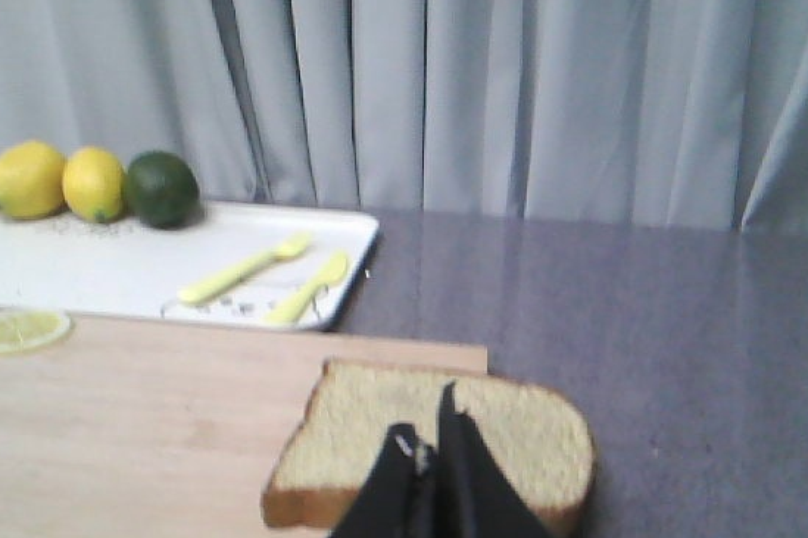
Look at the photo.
Input: Tell me how much farther the gripper must advance to line up with the bread at pixel (536, 434).
Output: Moving straight along its axis, the tool tip reaches the level of the bread at pixel (536, 434) after 19.9 cm.
Input: sideways move needed to align with the wooden cutting board at pixel (118, 449)?
Output: I need to move sideways to line up with the wooden cutting board at pixel (118, 449), and the move is 15.0 cm to the left.
Input: The bread at pixel (536, 434): left or right of the hand?
Output: The lateral correction needed for the bread at pixel (536, 434) is to the right.
Input: With 10 cm more along my pointing direction, would I still be short of the wooden cutting board at pixel (118, 449)?
Output: Yes.
